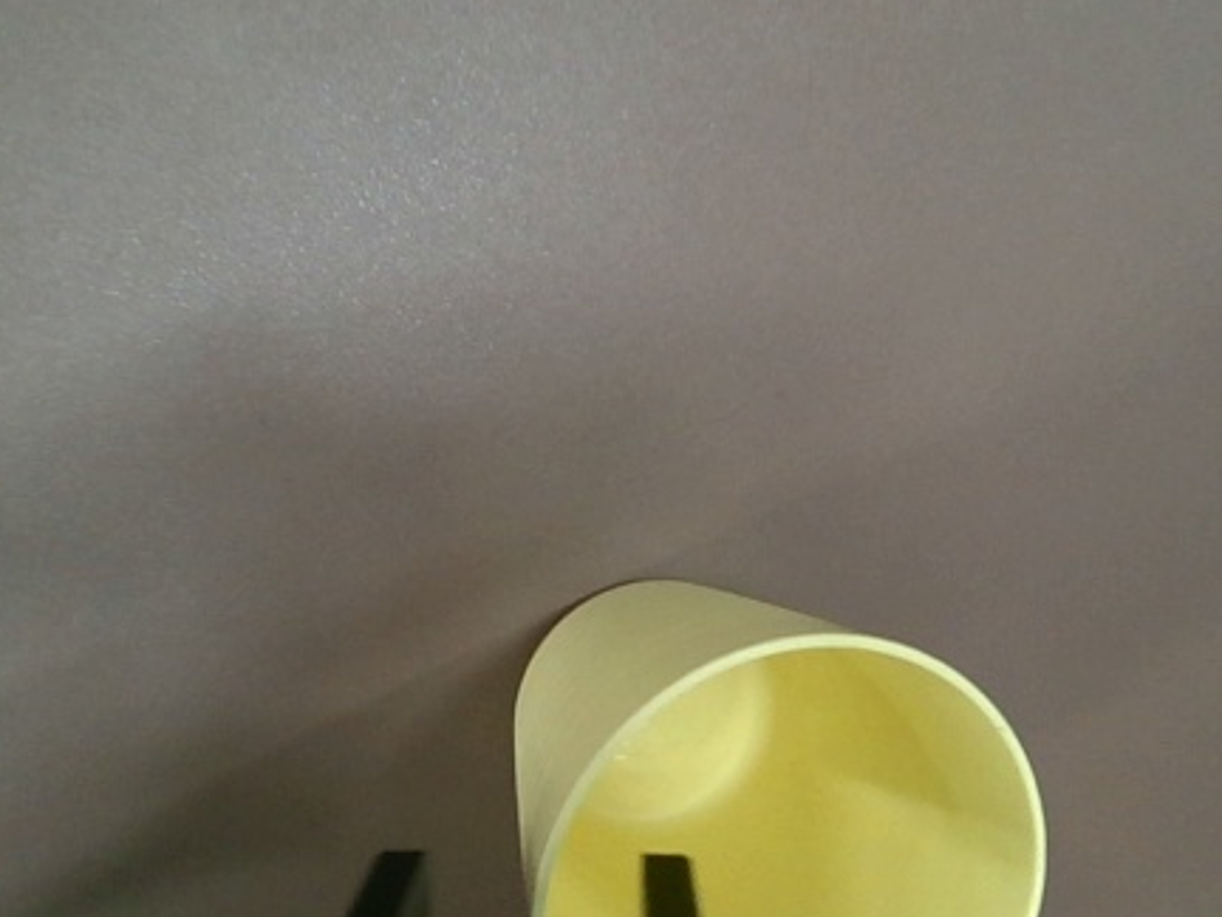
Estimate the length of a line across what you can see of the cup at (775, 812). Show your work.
Actual span ≈ 7.2 cm
Endpoints: (527, 874), (1021, 751)
Span in pixels = √((1021 − 527)² + (874 − 751)²) = 509 px
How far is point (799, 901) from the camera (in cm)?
20.3
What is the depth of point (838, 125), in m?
0.223
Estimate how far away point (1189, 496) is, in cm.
25.7
